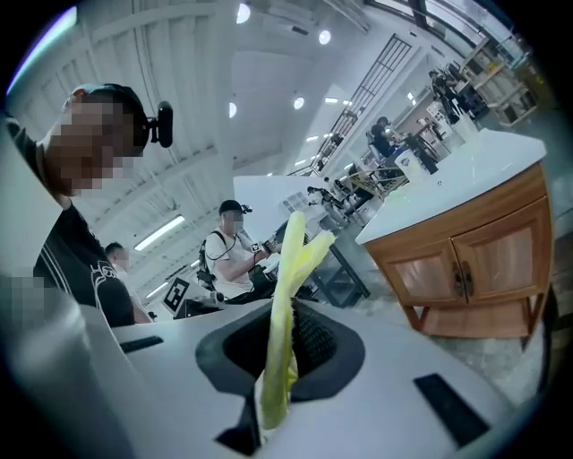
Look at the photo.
**Question:** Depth-wise, the spot at [383, 243] or the spot at [385, 306]: which comes first?
**Answer:** The spot at [383, 243]

**Question:** What depth would a depth sensor at the camera report for the spot at [201, 222]?
**Answer:** Approximately 3298mm

**Question:** Let me know the depth of the spot at [324, 292].
**Answer:** Approximately 1067mm

